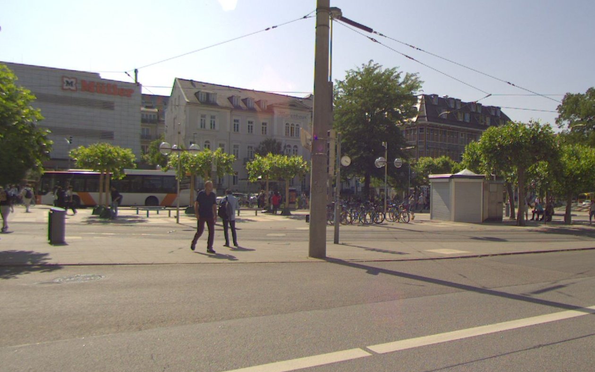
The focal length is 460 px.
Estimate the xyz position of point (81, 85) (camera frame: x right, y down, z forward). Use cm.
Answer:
(-2676, -1207, 6121)

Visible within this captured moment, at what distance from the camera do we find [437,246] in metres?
14.0

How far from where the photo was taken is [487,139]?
24793mm

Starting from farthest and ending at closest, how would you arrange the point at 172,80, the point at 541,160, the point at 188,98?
1. the point at 172,80
2. the point at 188,98
3. the point at 541,160

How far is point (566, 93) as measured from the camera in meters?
75.1

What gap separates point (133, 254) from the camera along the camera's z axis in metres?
11.8

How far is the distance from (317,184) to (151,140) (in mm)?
75653

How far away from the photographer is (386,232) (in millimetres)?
18968

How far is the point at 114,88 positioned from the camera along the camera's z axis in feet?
207

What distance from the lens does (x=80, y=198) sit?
129 feet

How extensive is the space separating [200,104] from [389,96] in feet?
110

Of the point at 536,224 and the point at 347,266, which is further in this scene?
the point at 536,224

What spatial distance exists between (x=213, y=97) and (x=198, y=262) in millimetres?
63948

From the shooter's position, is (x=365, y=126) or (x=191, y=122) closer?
(x=365, y=126)

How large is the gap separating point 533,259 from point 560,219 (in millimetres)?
20490

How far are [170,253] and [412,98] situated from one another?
132ft

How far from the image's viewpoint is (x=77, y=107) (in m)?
61.1

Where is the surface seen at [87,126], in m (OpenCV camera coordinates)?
(-26.27, -7.16, 61.76)

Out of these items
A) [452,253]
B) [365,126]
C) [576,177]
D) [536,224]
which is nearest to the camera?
[452,253]

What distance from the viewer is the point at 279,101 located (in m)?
76.5

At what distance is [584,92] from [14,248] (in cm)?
8483

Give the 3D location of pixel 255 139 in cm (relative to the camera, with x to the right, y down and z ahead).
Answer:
(-659, -720, 7524)

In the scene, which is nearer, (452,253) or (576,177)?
(452,253)
